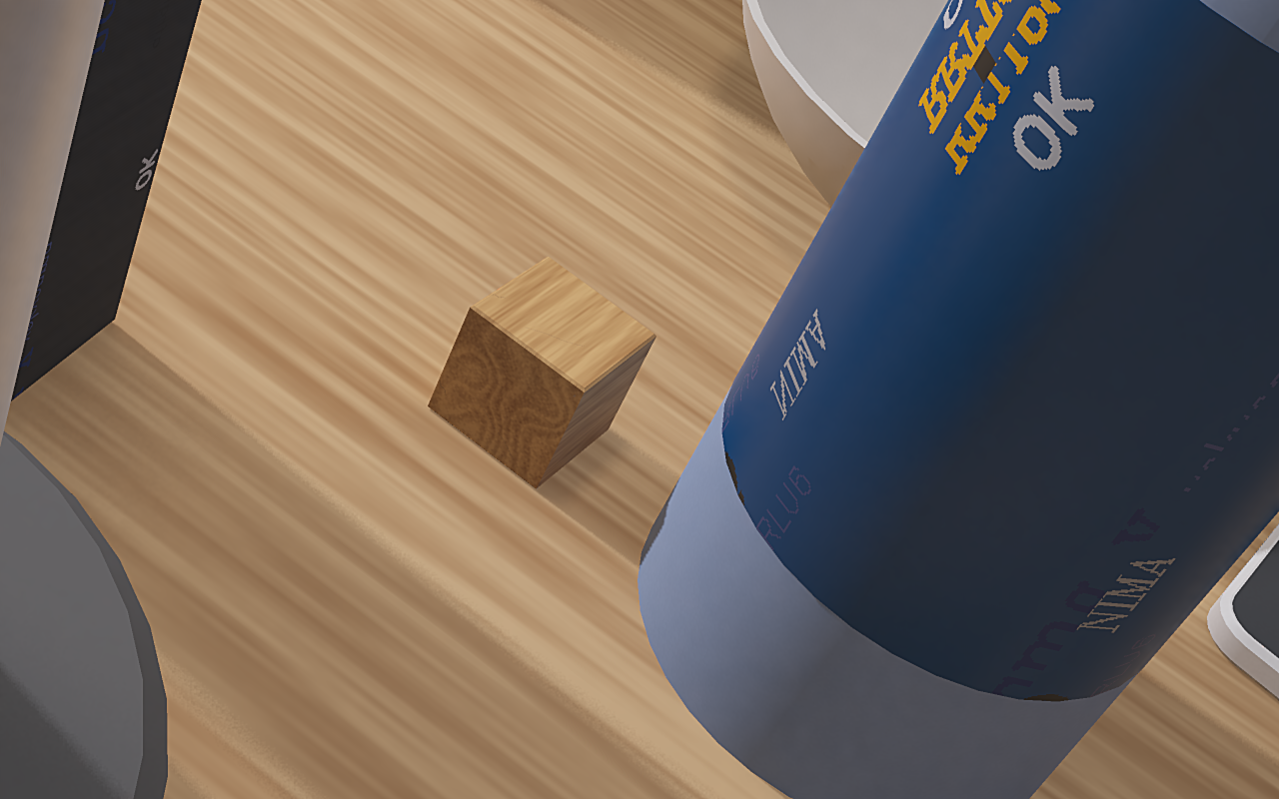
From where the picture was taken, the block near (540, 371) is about 342 mm away.
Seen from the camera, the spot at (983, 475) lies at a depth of 276 mm.
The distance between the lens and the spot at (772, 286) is 438 mm.
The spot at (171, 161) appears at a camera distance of 386 mm.
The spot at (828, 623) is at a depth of 302 mm.
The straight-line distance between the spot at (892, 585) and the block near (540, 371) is 84 mm.
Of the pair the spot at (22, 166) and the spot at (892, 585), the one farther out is the spot at (892, 585).
